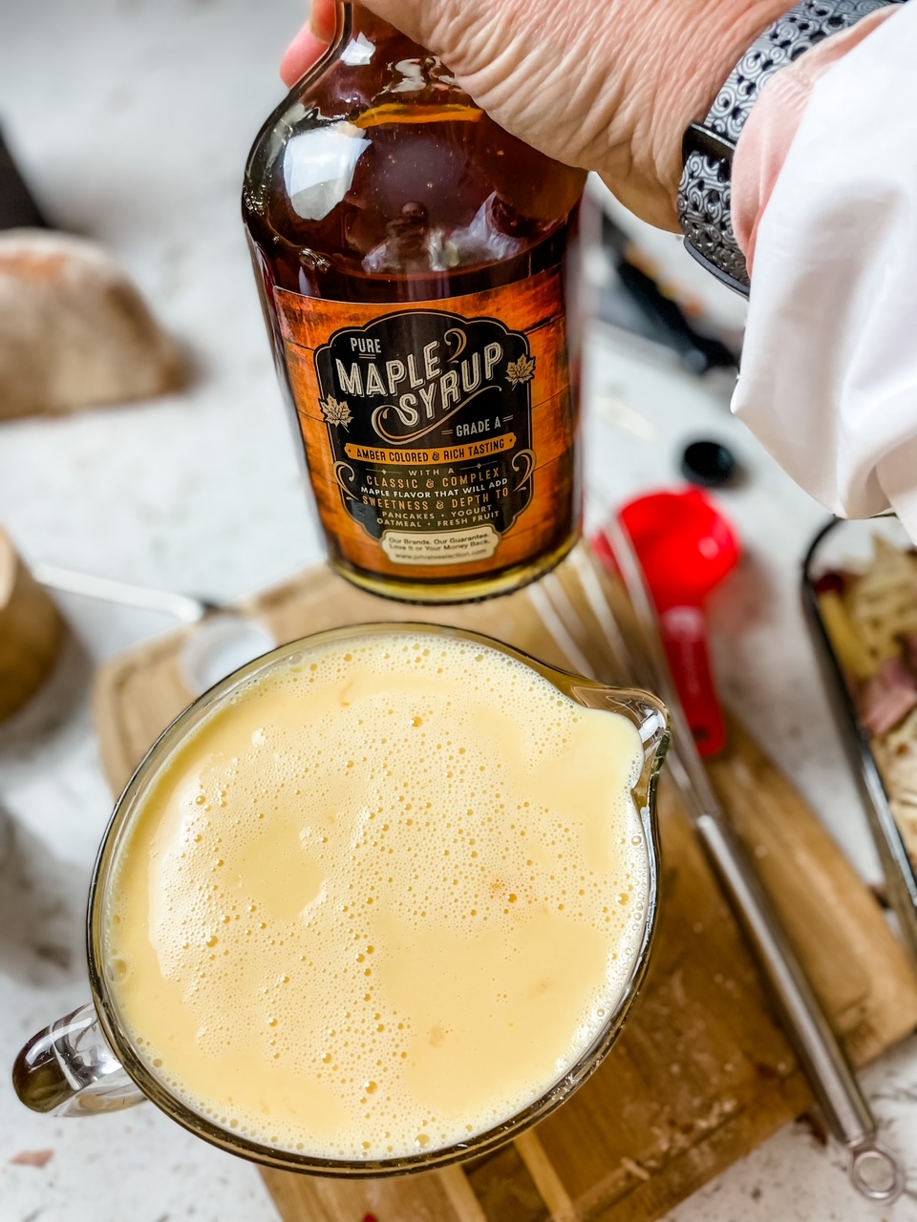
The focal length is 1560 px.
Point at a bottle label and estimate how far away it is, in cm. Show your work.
Pixel: (436, 426)
Endpoints: (282, 288), (536, 558)
Size in pixels = sqrt((536 - 282)^2 + (558 - 288)^2) = 371 px
Actual size ≈ 10.1 cm
Depth = focal length * actual size / size in pixels = 1560 * 10.1 / 371 = 42.5 cm
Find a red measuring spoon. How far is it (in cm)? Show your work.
Pixel: (682, 590)
Endpoints: (671, 493), (707, 754)
Size in pixels = sqrt((707 - 671)^2 + (754 - 493)^2) = 263 px
Actual size ≈ 9.9 cm
Depth = focal length * actual size / size in pixels = 1560 * 9.9 / 263 = 58.7 cm
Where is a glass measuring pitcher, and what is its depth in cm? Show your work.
Pixel: (101, 1025)
Endpoints: (29, 1104), (654, 698)
Size in pixels = sqrt((654 - 29)^2 + (1104 - 698)^2) = 745 px
Actual size ≈ 19.5 cm
Depth = focal length * actual size / size in pixels = 1560 * 19.5 / 745 = 40.8 cm
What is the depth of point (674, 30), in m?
0.374
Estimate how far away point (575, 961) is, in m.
0.408
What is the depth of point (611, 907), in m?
0.414
